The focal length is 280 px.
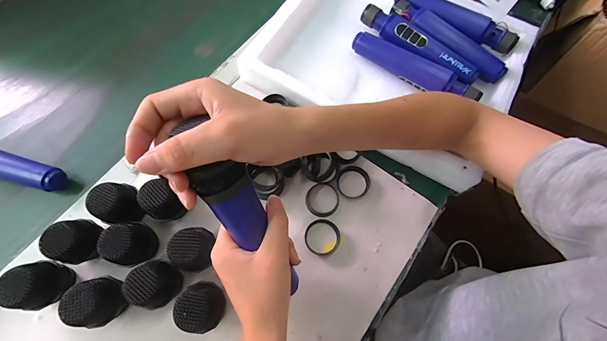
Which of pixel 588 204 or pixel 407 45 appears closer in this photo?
pixel 588 204

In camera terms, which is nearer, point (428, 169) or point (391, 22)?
point (428, 169)

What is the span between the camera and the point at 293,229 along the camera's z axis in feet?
1.15

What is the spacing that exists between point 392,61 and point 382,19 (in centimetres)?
7.6

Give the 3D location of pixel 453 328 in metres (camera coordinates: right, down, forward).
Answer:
(0.185, 0.195, 0.339)

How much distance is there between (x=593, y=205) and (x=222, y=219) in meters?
0.30

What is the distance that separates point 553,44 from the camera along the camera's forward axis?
565 millimetres

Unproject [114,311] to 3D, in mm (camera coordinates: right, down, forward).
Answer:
(-201, 150, 294)

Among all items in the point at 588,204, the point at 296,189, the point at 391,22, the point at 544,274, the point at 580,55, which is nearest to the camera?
the point at 588,204

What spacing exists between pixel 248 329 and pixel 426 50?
410 millimetres

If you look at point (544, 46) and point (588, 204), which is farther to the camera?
point (544, 46)

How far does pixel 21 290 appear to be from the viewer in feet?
0.90

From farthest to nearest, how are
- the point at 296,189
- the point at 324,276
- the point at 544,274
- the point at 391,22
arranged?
the point at 391,22 > the point at 296,189 > the point at 324,276 > the point at 544,274

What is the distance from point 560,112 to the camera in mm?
618

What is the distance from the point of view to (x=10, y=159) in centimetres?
35.1

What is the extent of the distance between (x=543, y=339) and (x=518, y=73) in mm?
337

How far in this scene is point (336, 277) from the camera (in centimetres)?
33.2

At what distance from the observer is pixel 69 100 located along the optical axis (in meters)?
0.42

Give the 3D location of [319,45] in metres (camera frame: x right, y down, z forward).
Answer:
(0.024, -0.192, 0.423)

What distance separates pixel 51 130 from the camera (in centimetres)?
39.6

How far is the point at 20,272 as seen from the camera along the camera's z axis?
27.6 centimetres

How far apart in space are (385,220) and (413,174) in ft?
0.26
